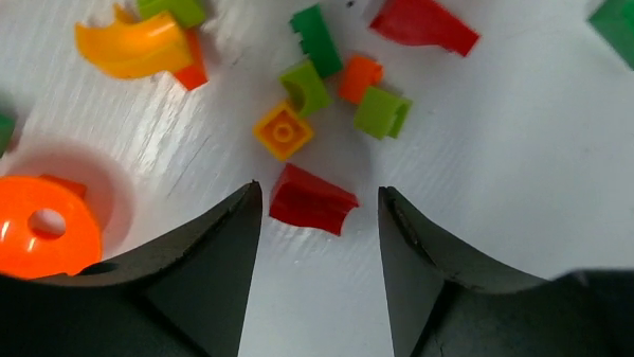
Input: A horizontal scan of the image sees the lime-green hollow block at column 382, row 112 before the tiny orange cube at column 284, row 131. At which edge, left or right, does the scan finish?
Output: left
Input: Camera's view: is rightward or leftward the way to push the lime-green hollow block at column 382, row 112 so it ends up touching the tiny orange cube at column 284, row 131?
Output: leftward
